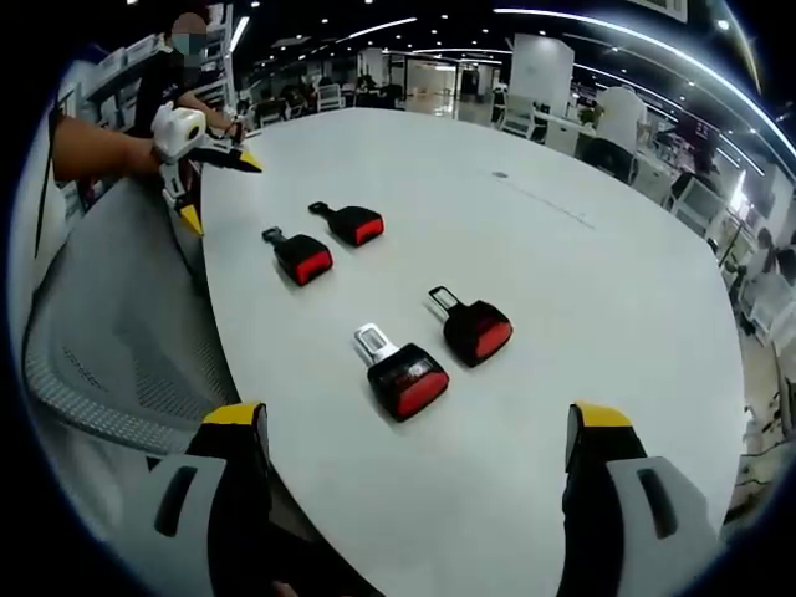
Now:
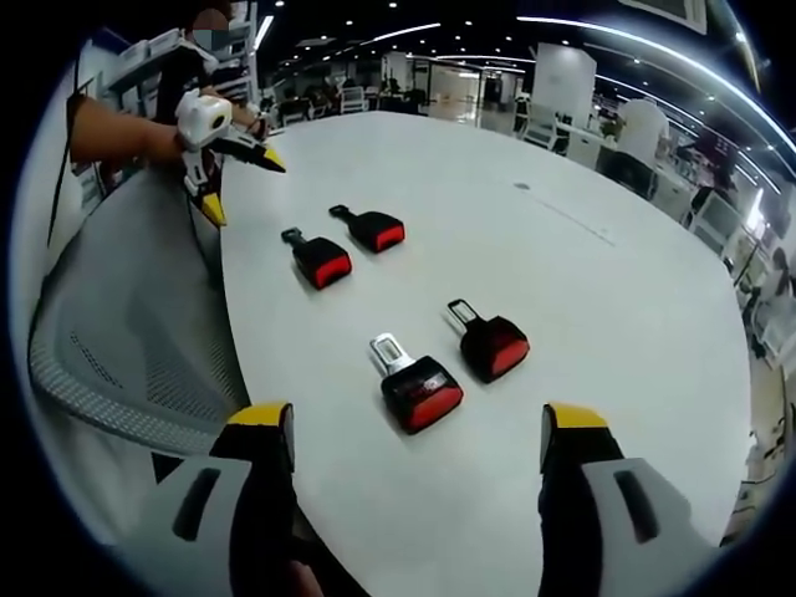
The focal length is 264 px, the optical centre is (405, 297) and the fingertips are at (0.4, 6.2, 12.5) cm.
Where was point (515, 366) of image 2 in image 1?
[499, 349]
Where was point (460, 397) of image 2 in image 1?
[446, 382]
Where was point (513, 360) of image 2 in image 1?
[496, 343]
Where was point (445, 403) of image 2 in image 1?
[432, 389]
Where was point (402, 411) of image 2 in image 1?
[389, 399]
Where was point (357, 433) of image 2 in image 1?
[346, 424]
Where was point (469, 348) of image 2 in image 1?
[452, 334]
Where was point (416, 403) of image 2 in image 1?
[401, 390]
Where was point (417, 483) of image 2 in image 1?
[409, 470]
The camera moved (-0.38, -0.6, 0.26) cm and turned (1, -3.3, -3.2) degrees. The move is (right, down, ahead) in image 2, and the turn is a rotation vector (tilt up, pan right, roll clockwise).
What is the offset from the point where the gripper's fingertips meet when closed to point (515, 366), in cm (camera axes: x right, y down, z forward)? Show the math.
Same point in image 1: (499, 349)
Lens distortion: small
Without the rotation = (499, 349) rotated by (-1, 3.3, 3.2) degrees = (514, 361)
Shift in y = 361 - 366 = -5 px, too small to triangulate
Estimated depth ≈ 23.5 cm
Right of the camera ≈ 10.7 cm
Down from the camera ≈ 6.7 cm
From the fingertips = (right, down, depth) - fingertips = (10.7, 6.7, 23.5) - (0.4, 6.2, 12.5) = (10.3, 0.5, 11.0) cm
Between the fingers? no
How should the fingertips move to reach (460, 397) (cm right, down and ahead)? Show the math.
Same point in image 1: (446, 382)
Lens distortion: small
Without the rotation = (446, 382) rotated by (-1, 3.3, 3.2) degrees = (457, 391)
Shift in y = 391 - 397 = -6 px, too small to triangulate
Estimated depth ≈ 20.0 cm
Right of the camera ≈ 4.5 cm
Down from the camera ≈ 8.1 cm
From the fingertips = (right, down, depth) - fingertips = (4.5, 8.1, 20.0) - (0.4, 6.2, 12.5) = (4.1, 1.9, 7.5) cm
Between the fingers? no
